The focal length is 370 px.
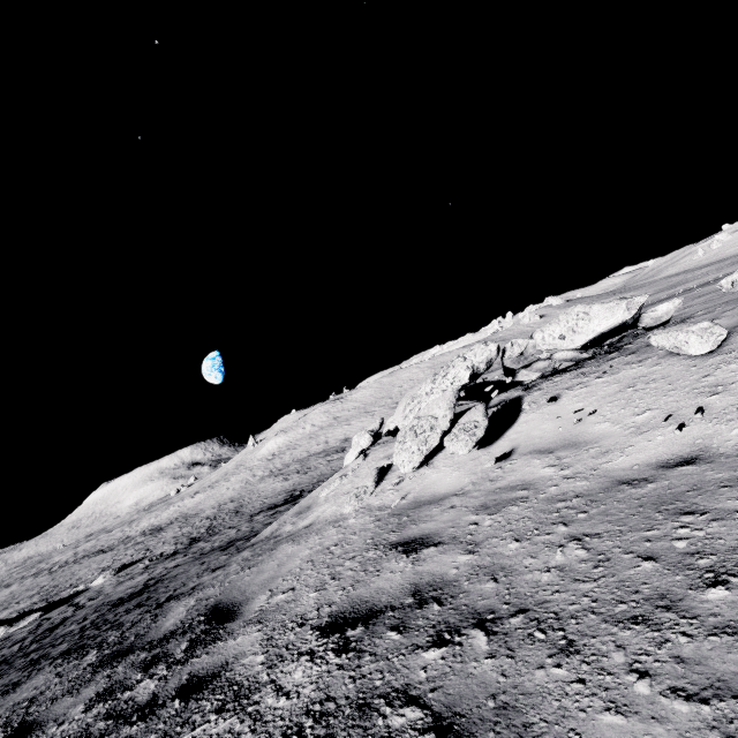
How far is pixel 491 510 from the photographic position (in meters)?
3.49

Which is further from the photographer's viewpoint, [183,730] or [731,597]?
[183,730]

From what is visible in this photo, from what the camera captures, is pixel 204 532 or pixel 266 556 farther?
pixel 204 532

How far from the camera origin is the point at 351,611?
8.96 feet

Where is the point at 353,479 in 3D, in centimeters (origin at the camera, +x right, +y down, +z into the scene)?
(-32, 229, 766)

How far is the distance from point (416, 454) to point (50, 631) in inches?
627

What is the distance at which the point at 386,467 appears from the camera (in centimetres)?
701

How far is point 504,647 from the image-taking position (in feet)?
5.83

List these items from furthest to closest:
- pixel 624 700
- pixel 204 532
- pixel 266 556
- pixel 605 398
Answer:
pixel 204 532 > pixel 266 556 > pixel 605 398 > pixel 624 700

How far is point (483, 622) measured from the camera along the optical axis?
201 centimetres

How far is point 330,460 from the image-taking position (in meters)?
43.6

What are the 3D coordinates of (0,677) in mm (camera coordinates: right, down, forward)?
(-7664, 6416, 7676)

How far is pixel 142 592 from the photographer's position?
10977 millimetres

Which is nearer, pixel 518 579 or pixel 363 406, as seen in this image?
pixel 518 579

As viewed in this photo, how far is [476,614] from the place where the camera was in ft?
6.90

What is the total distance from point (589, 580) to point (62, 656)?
856 centimetres

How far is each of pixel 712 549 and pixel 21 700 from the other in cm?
750

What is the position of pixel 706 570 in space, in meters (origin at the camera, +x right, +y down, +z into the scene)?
(1.57, 0.94, 1.72)

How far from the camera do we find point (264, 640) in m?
2.97

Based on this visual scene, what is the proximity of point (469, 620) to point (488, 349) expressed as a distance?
5.26m

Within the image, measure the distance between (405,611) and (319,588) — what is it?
4.29 ft

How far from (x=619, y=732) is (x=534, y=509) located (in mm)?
2002

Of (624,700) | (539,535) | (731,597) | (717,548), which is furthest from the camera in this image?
(539,535)
